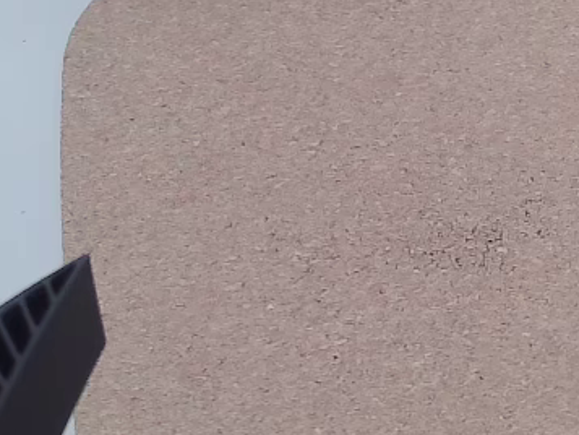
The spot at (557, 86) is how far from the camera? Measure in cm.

27.2 centimetres

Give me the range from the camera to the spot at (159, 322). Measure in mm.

264 millimetres

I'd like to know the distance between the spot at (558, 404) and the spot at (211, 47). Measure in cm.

15.7 centimetres

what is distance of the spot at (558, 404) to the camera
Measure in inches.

9.5 inches

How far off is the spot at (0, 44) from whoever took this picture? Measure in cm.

30.3 centimetres

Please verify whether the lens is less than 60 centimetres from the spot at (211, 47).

yes

